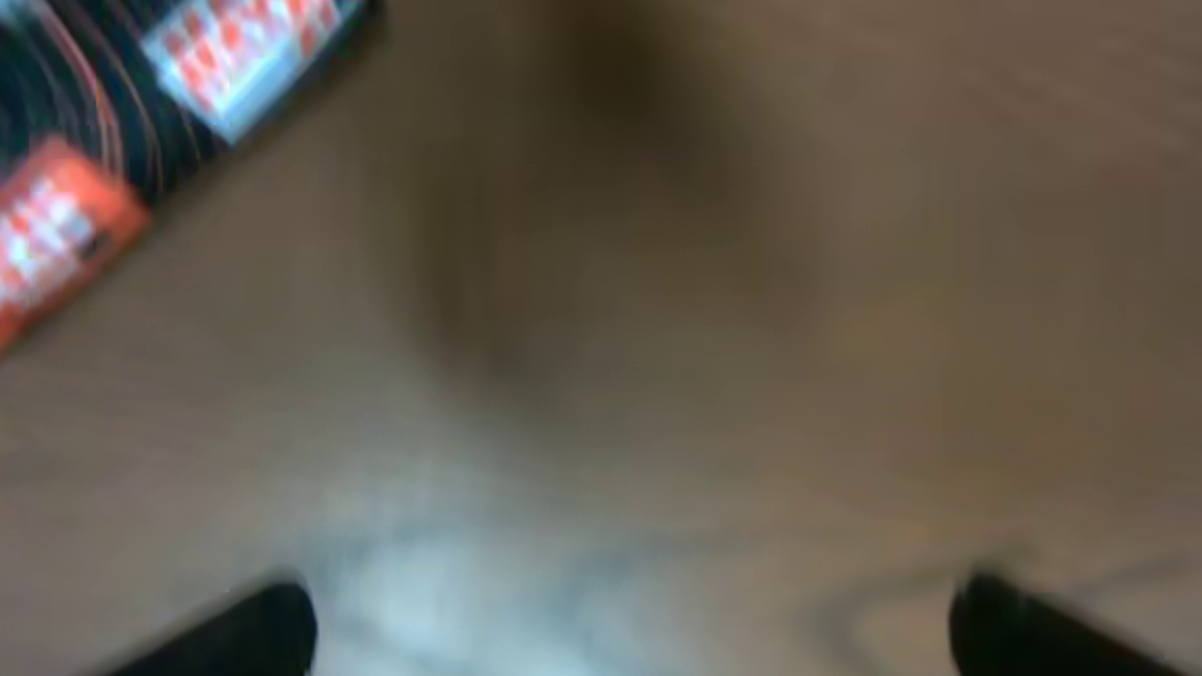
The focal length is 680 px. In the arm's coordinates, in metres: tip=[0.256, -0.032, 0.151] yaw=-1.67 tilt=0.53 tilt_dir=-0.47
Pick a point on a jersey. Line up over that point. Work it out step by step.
Jersey: pixel (88, 136)
Going straight down, the gripper lands at: (540, 471)
Offset right in the picture ≈ -0.133 m
Offset up in the picture ≈ 0.100 m
Picture right, in the arm's axes = (cos(yaw), sin(yaw)) = (cos(-1.67), sin(-1.67)) = (-0.099, -0.995)
Picture up, in the arm's axes = (-sin(yaw), cos(yaw)) = (0.995, -0.099)
Move = offset right × picture right + offset up × picture up = -0.133 × (-0.099, -0.995) + 0.100 × (0.995, -0.099) = (0.113, 0.122) m
New position = tip + move = (0.256, -0.032) + (0.113, 0.122) = (0.369, 0.090) m
Distance to move = √(0.113² + 0.122²) = 0.166 m
Lined up before moving (within 0.02 m)? 0.166 ≥ 0.02, so no
